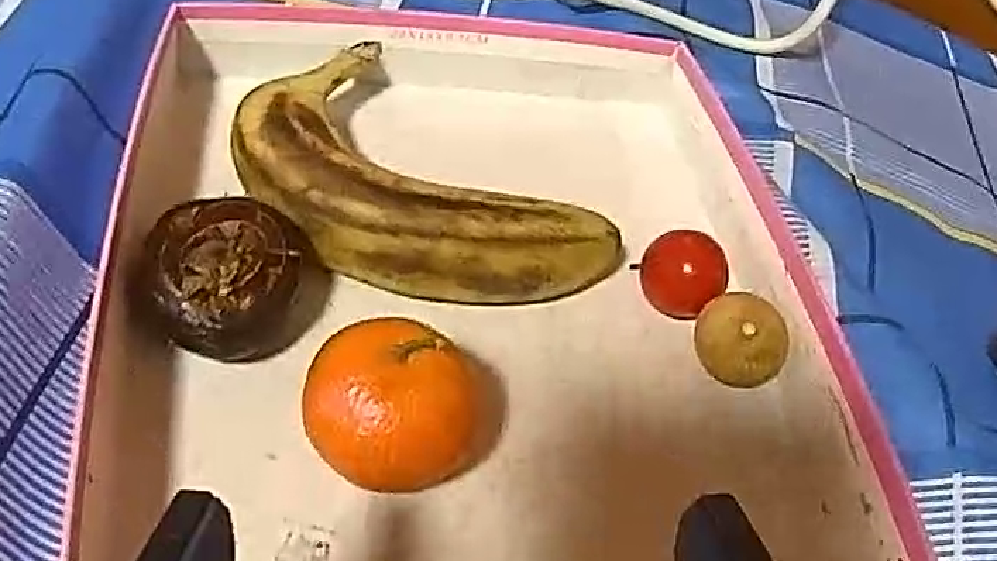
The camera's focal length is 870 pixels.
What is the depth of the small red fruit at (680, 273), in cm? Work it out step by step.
Real size ≈ 2.5 cm
Edge pixels: (651, 304), (713, 241)
Size in the image = √((713 − 651)² + (304 − 241)²) = 88 px
Distance from the camera = focal length × real size / size in the image = 870 × 2.5 / 88 = 24.7 cm
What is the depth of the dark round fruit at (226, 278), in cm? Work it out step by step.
Real size ≈ 4.3 cm
Edge pixels: (168, 340), (285, 217)
Size in the image = √((285 − 168)² + (340 − 217)²) = 170 px
Distance from the camera = focal length × real size / size in the image = 870 × 4.3 / 170 = 22.0 cm
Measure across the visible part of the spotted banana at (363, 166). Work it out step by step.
Real size ≈ 10.6 cm
Edge pixels: (258, 87), (546, 302)
Size in the image = √((546 − 258)² + (302 − 87)²) = 359 px
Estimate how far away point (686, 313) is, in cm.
24.3
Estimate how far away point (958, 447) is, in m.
0.213
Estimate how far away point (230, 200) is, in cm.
21.6
